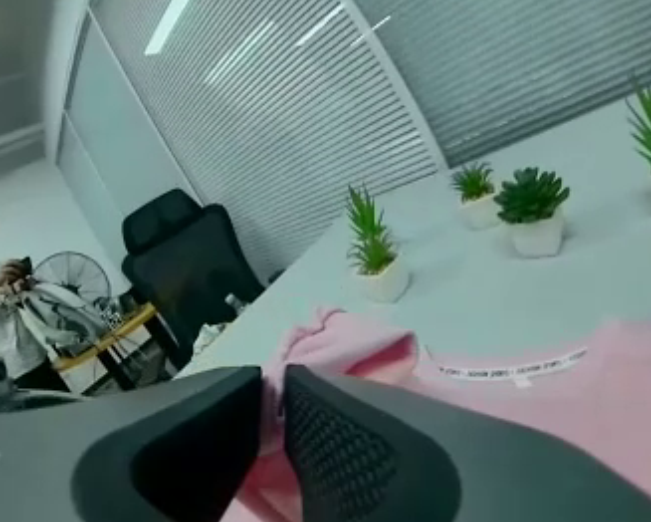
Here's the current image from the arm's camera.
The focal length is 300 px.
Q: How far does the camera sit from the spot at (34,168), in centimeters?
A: 222.9 cm
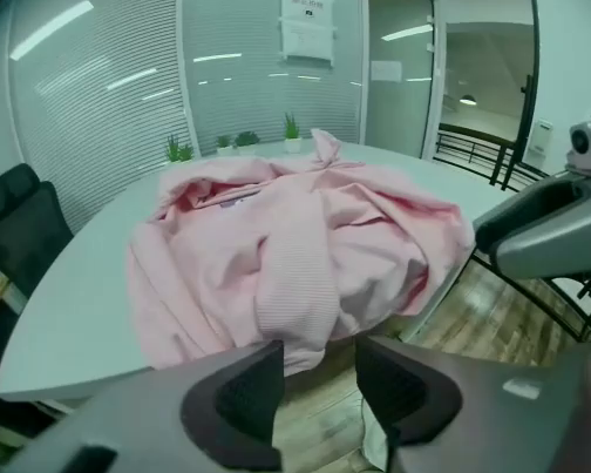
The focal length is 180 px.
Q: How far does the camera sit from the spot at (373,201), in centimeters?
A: 16.3 cm
